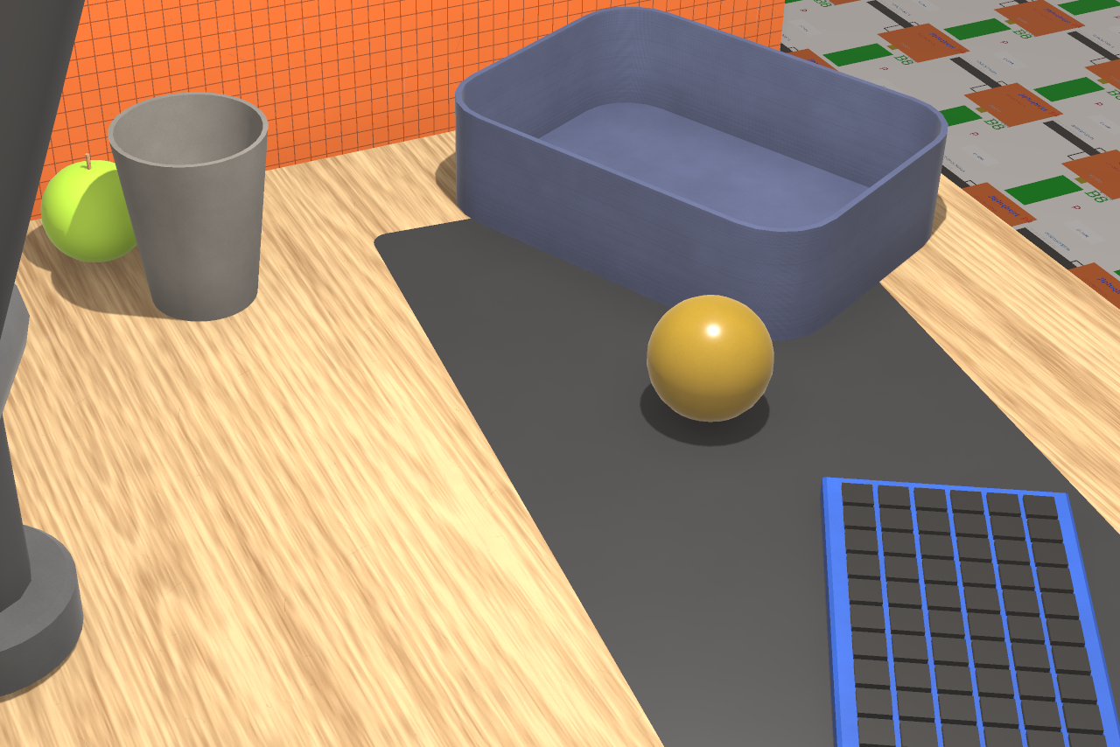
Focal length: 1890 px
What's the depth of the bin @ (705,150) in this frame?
131.9 cm
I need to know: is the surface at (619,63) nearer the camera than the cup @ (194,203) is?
No
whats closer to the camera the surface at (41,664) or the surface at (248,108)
The surface at (41,664)
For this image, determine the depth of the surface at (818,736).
87.3 cm
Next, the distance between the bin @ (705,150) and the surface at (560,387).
29.8 cm
